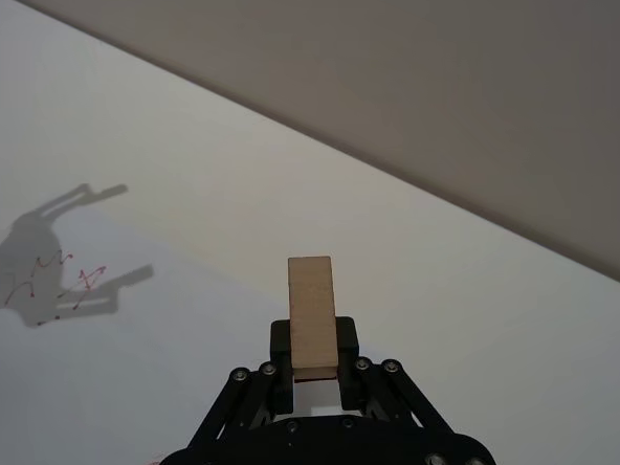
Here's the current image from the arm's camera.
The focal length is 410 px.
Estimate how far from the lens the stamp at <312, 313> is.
Approximately 6.7 in.
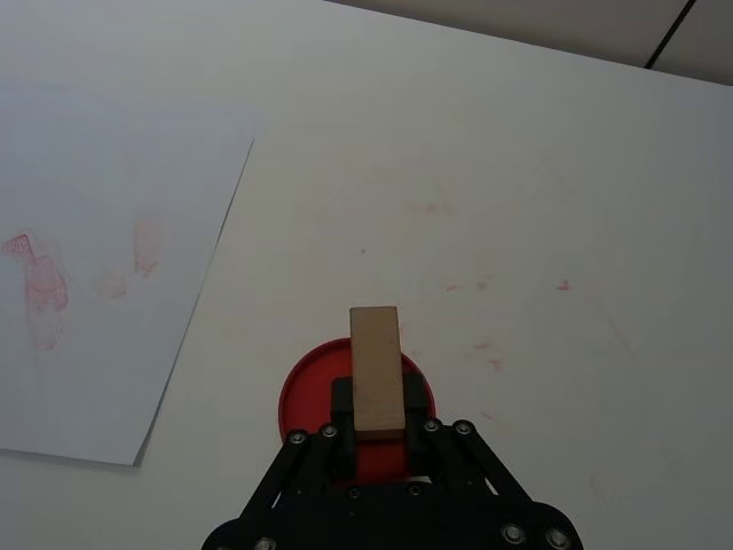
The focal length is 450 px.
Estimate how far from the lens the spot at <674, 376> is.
Approximately 8.6 in.
